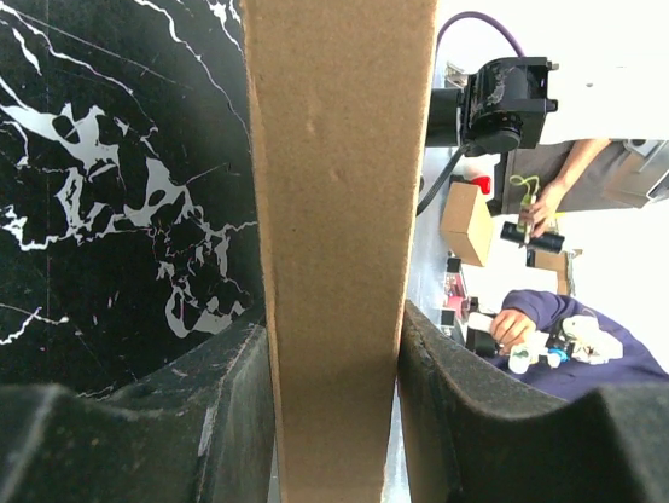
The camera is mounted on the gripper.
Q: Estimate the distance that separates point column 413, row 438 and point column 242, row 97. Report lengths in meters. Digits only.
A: 0.185
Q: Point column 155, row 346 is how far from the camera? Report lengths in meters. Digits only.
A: 0.185
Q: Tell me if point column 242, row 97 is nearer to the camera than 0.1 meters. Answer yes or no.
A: no
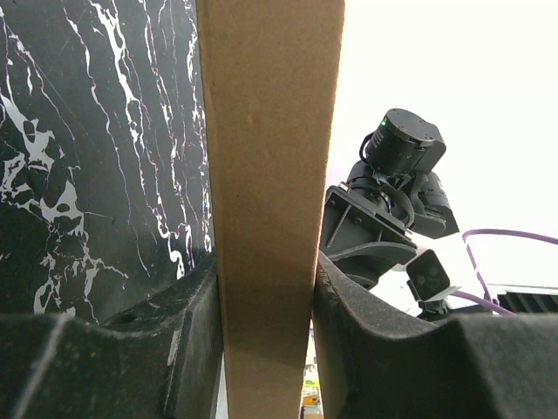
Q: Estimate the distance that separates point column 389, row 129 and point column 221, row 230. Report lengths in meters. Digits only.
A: 0.293
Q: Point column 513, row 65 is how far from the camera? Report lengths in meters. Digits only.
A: 0.620
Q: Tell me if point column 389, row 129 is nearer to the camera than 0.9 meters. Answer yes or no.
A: yes
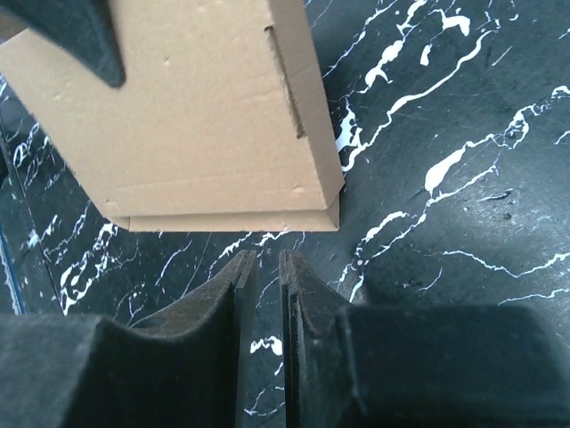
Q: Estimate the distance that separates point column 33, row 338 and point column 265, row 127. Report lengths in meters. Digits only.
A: 0.152
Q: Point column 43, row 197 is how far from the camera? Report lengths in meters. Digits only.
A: 0.396
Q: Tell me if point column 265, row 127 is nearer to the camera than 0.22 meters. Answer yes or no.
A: yes
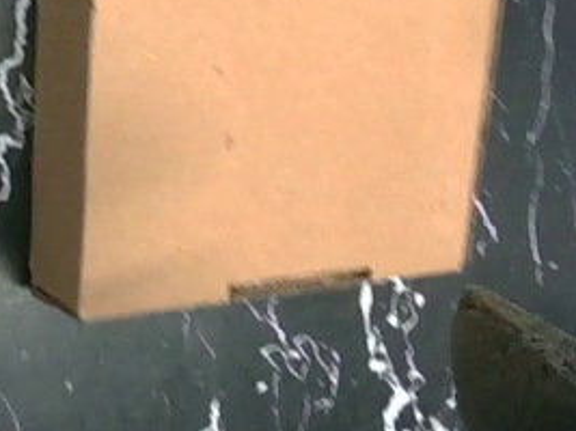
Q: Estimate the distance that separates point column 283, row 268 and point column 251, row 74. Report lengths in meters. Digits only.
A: 0.052
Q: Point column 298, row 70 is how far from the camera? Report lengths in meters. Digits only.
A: 0.211
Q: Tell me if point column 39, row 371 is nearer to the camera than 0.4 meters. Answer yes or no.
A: yes
